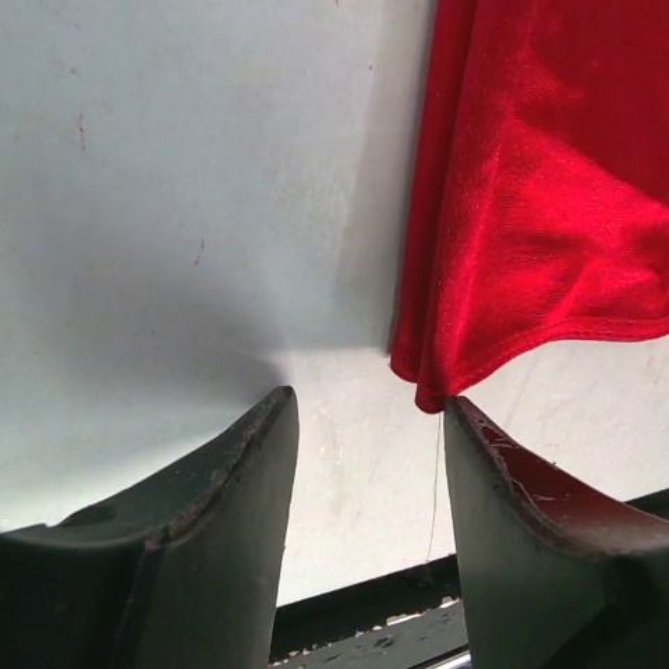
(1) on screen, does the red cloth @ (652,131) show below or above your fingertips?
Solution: above
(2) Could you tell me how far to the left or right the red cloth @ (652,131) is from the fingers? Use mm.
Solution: right by 83
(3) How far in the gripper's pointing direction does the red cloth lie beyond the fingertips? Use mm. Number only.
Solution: 74
